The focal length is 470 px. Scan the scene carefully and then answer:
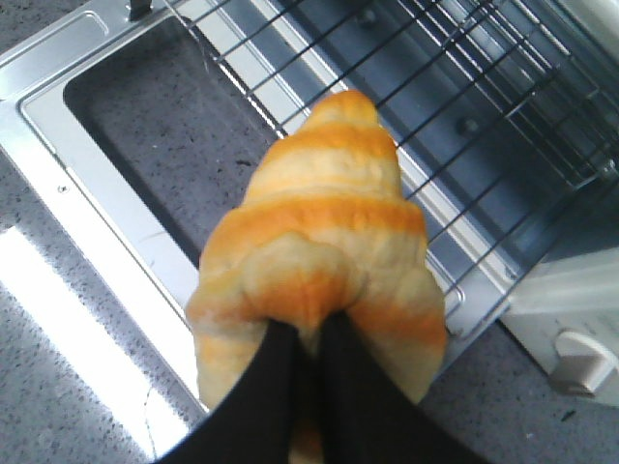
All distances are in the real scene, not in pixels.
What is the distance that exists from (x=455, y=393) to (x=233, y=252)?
0.737ft

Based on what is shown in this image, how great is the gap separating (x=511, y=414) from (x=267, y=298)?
25.1 cm

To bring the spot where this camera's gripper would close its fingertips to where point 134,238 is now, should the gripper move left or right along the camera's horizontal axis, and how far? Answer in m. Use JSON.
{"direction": "left", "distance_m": 0.095}

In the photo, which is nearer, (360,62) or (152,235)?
(152,235)

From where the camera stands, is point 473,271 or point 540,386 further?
point 540,386

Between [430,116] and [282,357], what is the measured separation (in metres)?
0.23

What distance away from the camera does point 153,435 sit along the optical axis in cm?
26.3

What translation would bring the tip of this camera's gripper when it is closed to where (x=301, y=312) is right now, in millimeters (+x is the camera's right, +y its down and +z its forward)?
(-3, -11, -8)

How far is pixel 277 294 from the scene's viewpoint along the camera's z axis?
0.365 feet

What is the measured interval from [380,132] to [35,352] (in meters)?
0.23

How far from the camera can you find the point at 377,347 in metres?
0.12

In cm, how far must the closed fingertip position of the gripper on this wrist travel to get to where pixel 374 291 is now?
2.1

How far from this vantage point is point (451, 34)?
30.8 cm

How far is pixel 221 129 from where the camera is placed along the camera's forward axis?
0.31 metres

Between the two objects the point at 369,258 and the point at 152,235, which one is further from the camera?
the point at 152,235

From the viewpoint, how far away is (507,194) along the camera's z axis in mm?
286

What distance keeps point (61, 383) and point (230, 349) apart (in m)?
0.19

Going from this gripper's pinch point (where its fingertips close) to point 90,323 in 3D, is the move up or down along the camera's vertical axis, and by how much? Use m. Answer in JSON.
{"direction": "down", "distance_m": 0.026}

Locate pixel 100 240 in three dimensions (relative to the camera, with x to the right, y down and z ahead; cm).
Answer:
(-11.1, 0.9, 24.8)

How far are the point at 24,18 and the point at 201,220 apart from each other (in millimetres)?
177

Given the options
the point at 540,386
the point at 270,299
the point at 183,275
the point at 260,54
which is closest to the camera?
the point at 270,299

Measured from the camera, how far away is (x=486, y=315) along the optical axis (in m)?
0.27

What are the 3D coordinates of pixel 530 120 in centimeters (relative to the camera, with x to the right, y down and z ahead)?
(13.7, -6.4, 30.2)

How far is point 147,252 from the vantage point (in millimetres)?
251

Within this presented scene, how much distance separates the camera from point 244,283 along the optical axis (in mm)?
116

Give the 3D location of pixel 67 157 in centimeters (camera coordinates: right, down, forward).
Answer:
(-13.2, -3.5, 25.6)

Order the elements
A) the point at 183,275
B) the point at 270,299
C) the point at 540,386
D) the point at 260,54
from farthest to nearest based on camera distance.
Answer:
the point at 540,386
the point at 260,54
the point at 183,275
the point at 270,299
